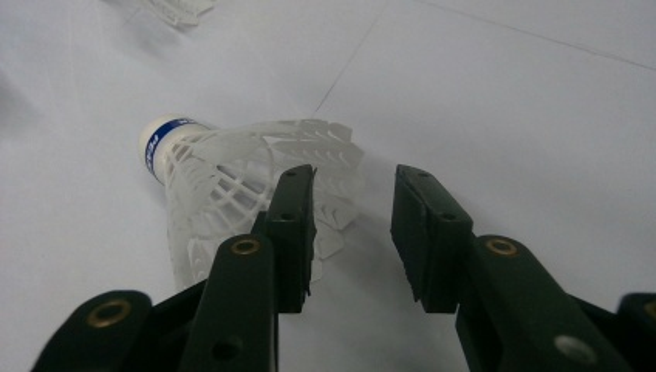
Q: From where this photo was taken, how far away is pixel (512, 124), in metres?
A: 0.130 metres
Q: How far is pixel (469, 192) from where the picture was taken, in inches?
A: 4.8 inches
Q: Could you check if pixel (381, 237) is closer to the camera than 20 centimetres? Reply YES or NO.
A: YES
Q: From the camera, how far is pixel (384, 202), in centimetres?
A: 12.4 centimetres
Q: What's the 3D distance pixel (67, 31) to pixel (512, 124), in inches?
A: 8.9 inches
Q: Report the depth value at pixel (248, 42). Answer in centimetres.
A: 16.1 centimetres
